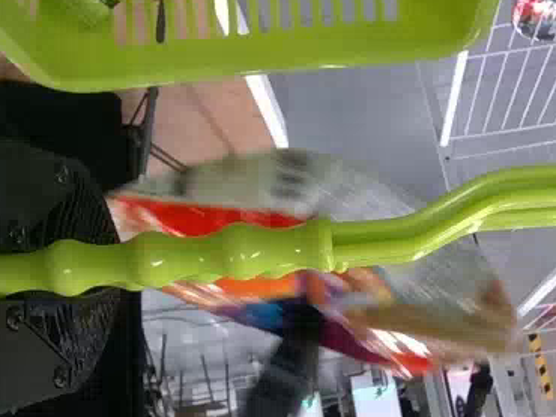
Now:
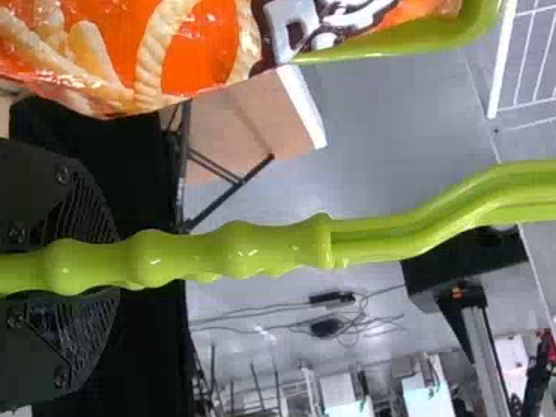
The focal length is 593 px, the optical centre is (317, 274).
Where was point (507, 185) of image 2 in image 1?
moved
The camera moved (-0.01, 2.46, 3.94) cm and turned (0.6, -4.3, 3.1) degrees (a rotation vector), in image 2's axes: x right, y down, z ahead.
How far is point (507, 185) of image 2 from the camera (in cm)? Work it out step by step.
In image 1: it moved, so can't triangulate
Depth by eye: about 16.4 cm
